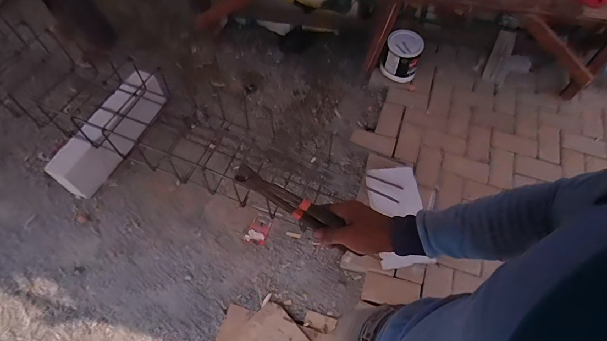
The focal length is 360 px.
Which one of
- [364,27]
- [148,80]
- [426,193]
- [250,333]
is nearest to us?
[250,333]

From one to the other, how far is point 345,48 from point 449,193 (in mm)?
971

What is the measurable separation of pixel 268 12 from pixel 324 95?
601 millimetres

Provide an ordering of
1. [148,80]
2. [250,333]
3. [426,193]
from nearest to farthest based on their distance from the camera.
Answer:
[250,333], [426,193], [148,80]

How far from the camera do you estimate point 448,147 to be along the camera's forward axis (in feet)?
5.348

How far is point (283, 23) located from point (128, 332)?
1.645 m

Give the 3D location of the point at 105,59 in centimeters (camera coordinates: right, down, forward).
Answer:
(-87.6, -49.5, 164.3)

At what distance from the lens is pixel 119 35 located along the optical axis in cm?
189.2

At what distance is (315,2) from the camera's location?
6.788 ft

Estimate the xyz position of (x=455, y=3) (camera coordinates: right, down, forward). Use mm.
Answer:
(645, -708, 1484)

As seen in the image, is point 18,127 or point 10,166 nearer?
point 10,166

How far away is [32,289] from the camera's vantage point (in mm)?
1404

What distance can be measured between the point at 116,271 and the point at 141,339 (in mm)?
282

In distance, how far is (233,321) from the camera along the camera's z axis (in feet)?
4.360

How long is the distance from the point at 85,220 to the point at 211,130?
2.093 feet

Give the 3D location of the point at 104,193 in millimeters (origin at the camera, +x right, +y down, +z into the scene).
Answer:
(-863, 102, 1606)

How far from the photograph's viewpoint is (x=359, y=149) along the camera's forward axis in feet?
5.253

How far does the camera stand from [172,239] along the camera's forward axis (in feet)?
4.858

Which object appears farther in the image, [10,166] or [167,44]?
[167,44]

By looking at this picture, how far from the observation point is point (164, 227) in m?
1.510

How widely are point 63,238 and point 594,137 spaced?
2.622 meters

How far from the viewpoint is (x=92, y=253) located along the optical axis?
4.814 ft

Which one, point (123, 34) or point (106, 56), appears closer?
point (106, 56)
